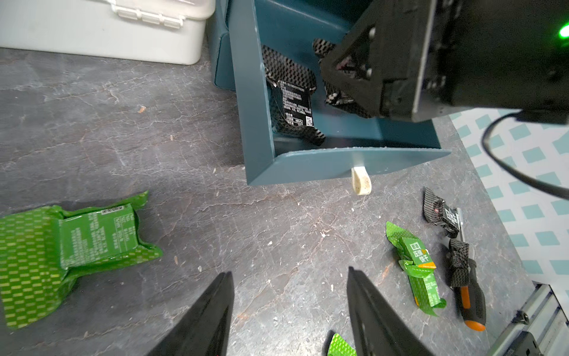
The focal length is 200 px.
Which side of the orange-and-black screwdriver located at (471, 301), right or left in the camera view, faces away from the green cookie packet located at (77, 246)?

Right.

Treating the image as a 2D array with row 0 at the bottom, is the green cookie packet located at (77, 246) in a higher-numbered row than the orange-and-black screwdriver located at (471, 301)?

Yes.

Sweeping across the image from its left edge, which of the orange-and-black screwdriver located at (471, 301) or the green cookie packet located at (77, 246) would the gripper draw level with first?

The green cookie packet.

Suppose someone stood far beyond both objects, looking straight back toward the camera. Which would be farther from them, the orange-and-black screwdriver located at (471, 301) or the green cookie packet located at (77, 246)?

The green cookie packet.

